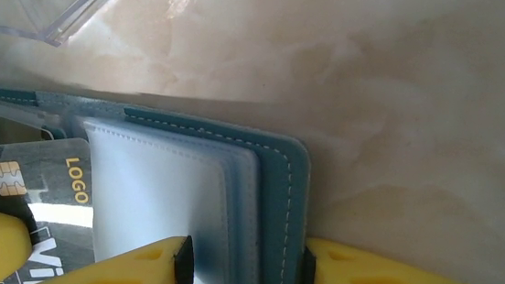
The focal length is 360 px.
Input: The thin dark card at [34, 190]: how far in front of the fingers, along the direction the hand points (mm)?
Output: 25 millimetres
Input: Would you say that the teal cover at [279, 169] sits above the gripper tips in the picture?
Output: yes
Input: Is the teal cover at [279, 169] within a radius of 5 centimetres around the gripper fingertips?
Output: yes
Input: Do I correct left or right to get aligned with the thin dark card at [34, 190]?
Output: left
